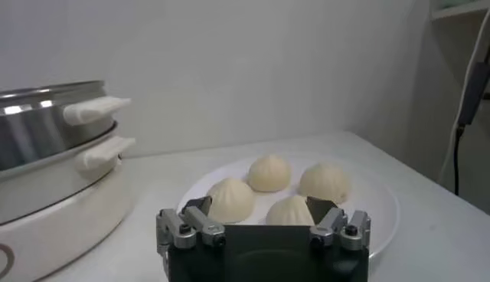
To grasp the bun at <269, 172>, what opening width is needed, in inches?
~2.9 inches.
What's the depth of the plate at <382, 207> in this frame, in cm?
~35.7 centimetres.
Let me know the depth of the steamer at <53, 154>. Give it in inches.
~11.6 inches.
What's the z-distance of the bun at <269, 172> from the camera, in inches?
~17.0 inches.
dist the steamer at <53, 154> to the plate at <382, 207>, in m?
~0.436 metres.
